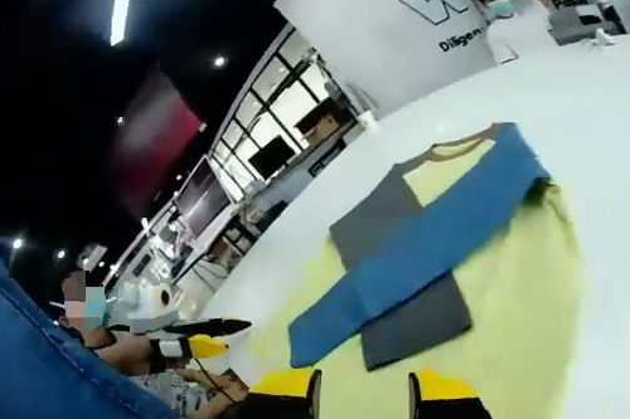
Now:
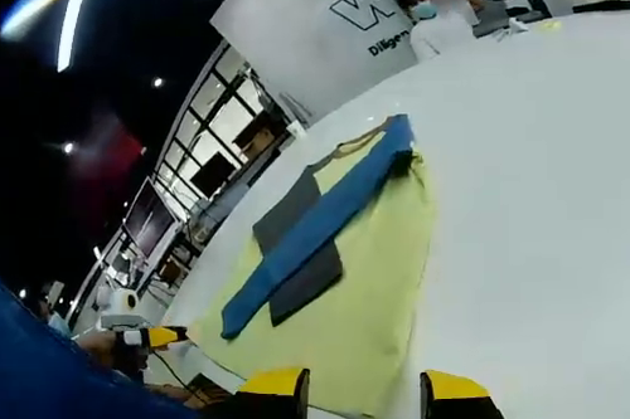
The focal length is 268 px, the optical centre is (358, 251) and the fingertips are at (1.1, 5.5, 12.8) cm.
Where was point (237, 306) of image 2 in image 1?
[311, 327]
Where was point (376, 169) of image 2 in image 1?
[502, 193]
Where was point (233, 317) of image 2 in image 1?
[306, 342]
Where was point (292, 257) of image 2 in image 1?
[393, 282]
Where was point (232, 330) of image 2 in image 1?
[305, 359]
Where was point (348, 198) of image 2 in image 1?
[467, 220]
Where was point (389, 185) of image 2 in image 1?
[520, 215]
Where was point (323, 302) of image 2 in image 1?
[446, 356]
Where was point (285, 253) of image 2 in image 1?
[380, 274]
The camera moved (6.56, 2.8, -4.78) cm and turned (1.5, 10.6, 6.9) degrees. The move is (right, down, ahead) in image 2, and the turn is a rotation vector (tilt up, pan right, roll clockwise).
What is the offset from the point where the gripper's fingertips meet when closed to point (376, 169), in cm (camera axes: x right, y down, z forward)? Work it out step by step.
Match in image 1: (502, 193)
Lens distortion: too large to triangulate
Depth ≈ 29.5 cm
Right of the camera ≈ 2.1 cm
Down from the camera ≈ -9.4 cm
Offset = (right, down, depth) − fingertips = (2.1, -9.4, 29.5) − (1.1, 5.5, 12.8) = (1.0, -14.9, 16.7) cm
If I closed now, would that point be between the fingertips? no
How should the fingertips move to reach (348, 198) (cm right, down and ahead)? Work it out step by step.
Match in image 1: (467, 220)
Lens distortion: too large to triangulate
Depth ≈ 30.6 cm
Right of the camera ≈ -1.1 cm
Down from the camera ≈ -6.2 cm
Offset = (right, down, depth) − fingertips = (-1.1, -6.2, 30.6) − (1.1, 5.5, 12.8) = (-2.2, -11.7, 17.8) cm
If I closed now, would that point be between the fingertips? no
